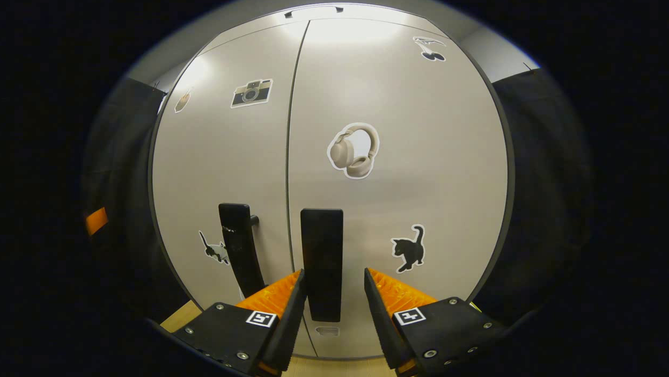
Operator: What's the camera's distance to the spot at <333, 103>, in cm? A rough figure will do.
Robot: That's 16 centimeters.
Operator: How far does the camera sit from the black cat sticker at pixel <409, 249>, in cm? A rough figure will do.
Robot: 16 centimeters or so.
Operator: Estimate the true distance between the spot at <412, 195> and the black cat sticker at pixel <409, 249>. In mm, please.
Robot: They're about 67 millimeters apart.
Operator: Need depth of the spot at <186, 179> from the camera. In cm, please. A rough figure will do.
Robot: About 17 centimeters.
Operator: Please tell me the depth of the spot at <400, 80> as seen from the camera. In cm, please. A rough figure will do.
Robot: 15 centimeters, roughly.
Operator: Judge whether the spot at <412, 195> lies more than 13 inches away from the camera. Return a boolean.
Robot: false
